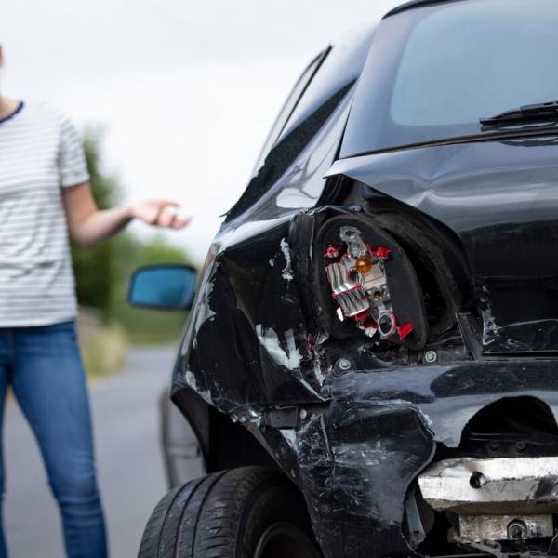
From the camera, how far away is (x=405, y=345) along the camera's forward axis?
271 cm

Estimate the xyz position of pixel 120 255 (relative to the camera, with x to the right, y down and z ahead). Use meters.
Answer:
(-6.29, -0.94, 50.31)

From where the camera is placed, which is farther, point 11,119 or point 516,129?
point 11,119

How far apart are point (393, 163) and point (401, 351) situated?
404 millimetres

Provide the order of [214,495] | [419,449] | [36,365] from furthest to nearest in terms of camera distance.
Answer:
[36,365]
[214,495]
[419,449]

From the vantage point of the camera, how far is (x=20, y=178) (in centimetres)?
420

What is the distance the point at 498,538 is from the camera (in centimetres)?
256

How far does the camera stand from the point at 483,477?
2.47m

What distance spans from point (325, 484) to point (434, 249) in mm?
543

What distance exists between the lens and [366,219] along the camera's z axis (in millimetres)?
2719

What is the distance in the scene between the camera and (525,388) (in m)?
2.47

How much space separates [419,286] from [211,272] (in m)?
0.52

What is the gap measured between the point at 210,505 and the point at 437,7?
1.39 metres

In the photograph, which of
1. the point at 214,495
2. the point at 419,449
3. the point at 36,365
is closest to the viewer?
the point at 419,449

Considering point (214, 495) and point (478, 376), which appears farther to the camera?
point (214, 495)

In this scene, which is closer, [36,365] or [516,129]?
[516,129]

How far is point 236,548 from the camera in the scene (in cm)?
283

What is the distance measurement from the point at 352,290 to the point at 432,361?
227mm

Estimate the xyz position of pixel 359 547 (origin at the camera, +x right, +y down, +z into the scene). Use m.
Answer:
(0.16, 0.54, 2.57)

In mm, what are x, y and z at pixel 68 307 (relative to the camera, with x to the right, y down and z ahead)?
(-696, 94, 4188)

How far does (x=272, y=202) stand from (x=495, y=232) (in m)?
0.64

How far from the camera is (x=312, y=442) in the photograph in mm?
2656

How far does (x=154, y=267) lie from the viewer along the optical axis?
447cm
